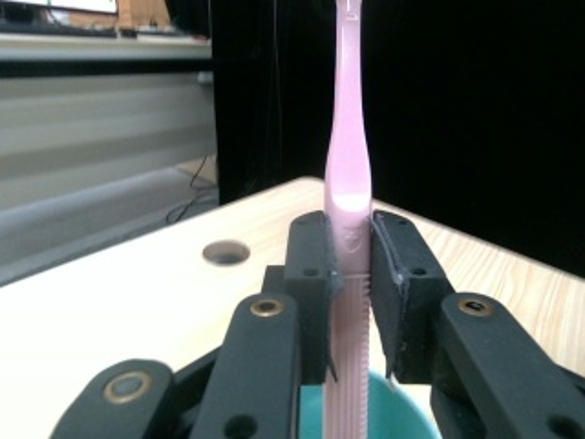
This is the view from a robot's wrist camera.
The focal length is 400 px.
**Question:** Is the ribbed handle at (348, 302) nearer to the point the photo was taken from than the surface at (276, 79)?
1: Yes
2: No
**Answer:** 1

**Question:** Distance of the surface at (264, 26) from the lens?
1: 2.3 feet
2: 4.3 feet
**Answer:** 2

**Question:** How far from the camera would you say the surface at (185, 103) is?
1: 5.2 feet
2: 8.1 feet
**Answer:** 1

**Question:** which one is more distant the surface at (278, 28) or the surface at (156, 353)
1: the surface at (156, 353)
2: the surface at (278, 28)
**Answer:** 2

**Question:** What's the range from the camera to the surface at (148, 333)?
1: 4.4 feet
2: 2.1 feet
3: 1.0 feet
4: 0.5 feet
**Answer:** 3

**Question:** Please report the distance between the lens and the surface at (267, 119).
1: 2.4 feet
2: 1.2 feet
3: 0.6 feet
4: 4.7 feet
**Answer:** 4

